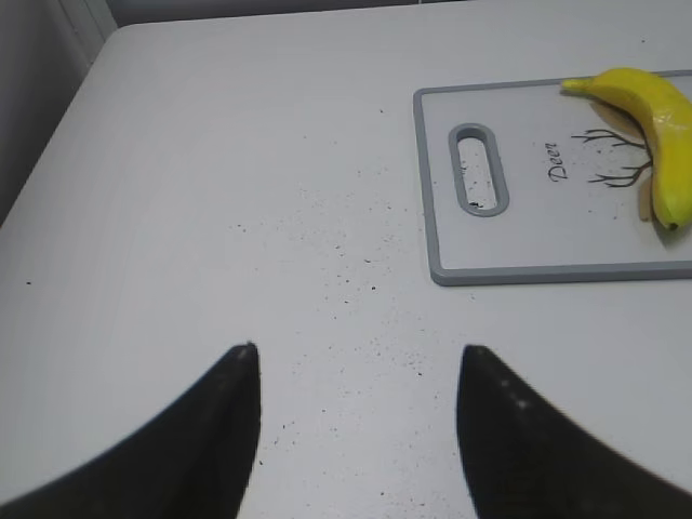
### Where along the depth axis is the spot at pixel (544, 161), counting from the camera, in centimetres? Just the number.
44.7

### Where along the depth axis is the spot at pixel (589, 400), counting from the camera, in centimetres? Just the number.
32.9

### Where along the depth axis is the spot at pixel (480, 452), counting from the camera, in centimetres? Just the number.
10.3

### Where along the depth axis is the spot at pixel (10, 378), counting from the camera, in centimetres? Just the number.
37.1

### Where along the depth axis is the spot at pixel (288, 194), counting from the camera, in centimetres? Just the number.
45.8

